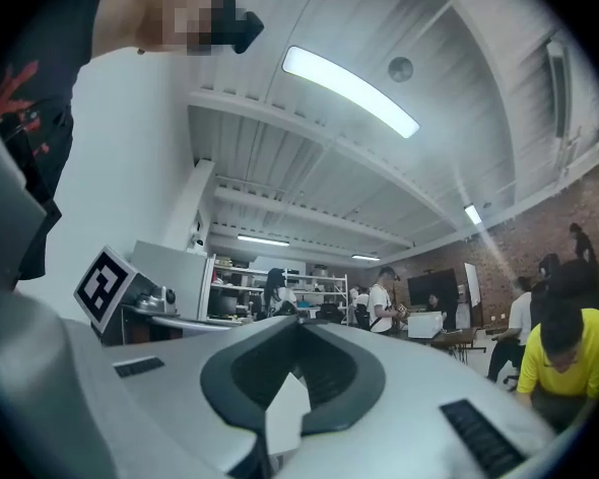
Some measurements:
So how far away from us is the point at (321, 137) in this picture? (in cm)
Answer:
The point at (321, 137) sits about 140.1 cm away.
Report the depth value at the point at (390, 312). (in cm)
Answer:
That's 159.7 cm.
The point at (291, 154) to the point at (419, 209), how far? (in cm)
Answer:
Roughly 283.5 cm.
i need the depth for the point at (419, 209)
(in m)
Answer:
About 2.755 m.
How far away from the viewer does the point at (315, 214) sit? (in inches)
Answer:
Somewhere near 117.5 in.
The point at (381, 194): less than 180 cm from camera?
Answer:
Nope.
